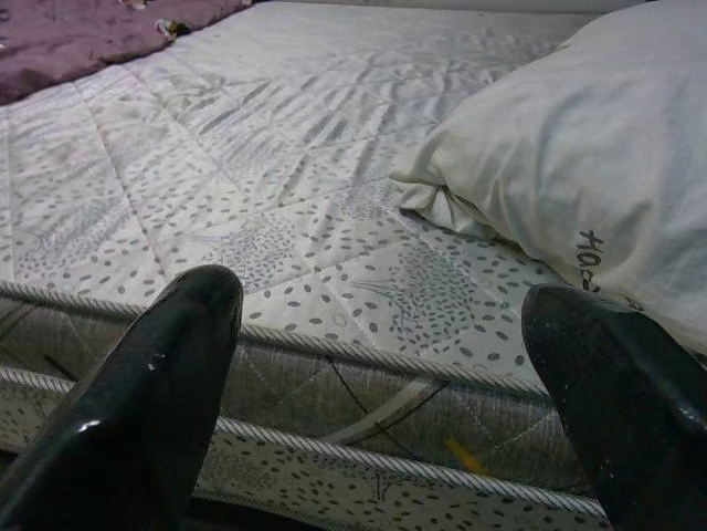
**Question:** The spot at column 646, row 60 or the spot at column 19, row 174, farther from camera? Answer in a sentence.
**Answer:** Depth comparison of the spot at column 646, row 60 and the spot at column 19, row 174: the farther is the spot at column 19, row 174.

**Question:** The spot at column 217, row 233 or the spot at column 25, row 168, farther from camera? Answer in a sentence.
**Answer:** Depth comparison of the spot at column 217, row 233 and the spot at column 25, row 168: the farther is the spot at column 25, row 168.

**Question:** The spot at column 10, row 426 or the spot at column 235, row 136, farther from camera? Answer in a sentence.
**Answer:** Depth comparison of the spot at column 10, row 426 and the spot at column 235, row 136: the farther is the spot at column 235, row 136.

